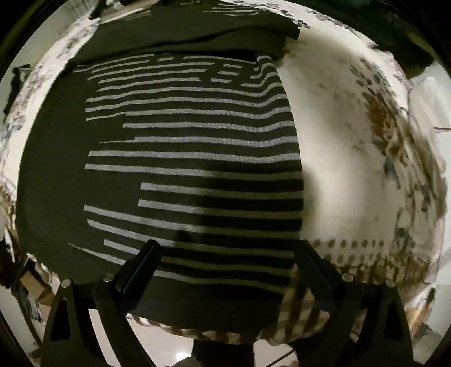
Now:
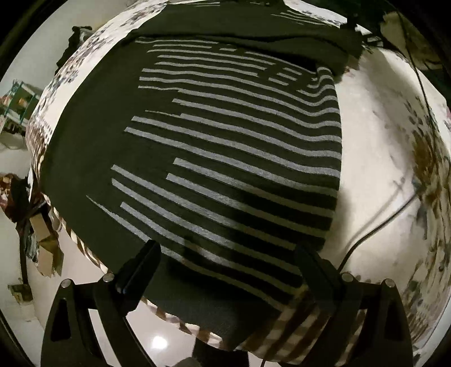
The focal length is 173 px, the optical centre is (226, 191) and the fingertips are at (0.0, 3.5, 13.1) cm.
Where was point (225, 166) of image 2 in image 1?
[189, 178]
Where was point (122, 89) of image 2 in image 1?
[71, 126]
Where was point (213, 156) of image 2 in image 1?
[176, 172]
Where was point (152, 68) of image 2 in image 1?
[96, 96]
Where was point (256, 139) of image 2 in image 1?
[212, 144]
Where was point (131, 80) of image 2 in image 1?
[77, 114]
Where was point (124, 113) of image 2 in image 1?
[79, 151]
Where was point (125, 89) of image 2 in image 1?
[74, 124]
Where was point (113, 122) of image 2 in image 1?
[71, 162]
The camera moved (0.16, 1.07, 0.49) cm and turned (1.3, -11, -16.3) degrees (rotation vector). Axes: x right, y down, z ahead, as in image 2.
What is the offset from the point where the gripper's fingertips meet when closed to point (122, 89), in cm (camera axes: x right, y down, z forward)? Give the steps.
In image 1: (71, 126)
Lens distortion: too large to triangulate
Depth by eye ≈ 19.7 cm
Right of the camera ≈ -16.3 cm
Down from the camera ≈ -15.8 cm
Offset = (right, down, depth) - fingertips = (-16.3, -15.8, 19.7) - (0.0, 3.5, 13.1) = (-16.3, -19.3, 6.6) cm
Between the fingers? no
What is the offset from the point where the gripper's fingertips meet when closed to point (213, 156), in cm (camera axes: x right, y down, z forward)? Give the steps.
In image 1: (176, 172)
Lens distortion: small
With the camera's turn undone = (176, 172) rotated by (-1.3, 11, 16.3) degrees = (217, 168)
Disparity in y = 168 - 156 = 12 px
Pixels from centre = 168 - 191 = -23 px
Depth = (focal length × move down - pixels from centre × move ahead) / disparity = (173 × 1.07 - (-23) × 0.49) / 12 = (185.11 - (-11.27)) / 12 = 196.38 / 12 = 16.4 cm
Right of the camera = (x - centre x) × depth / focal length = (213 - 226) × 16.4 / 173 = -1.2 cm
Down from the camera = (y - centre y) × depth / focal length = (156 - 191) × 16.4 / 173 = -3.3 cm
Offset = (right, down, depth) - fingertips = (-1.2, -3.3, 16.4) - (0.0, 3.5, 13.1) = (-1.2, -6.8, 3.3) cm
Between the fingers? no
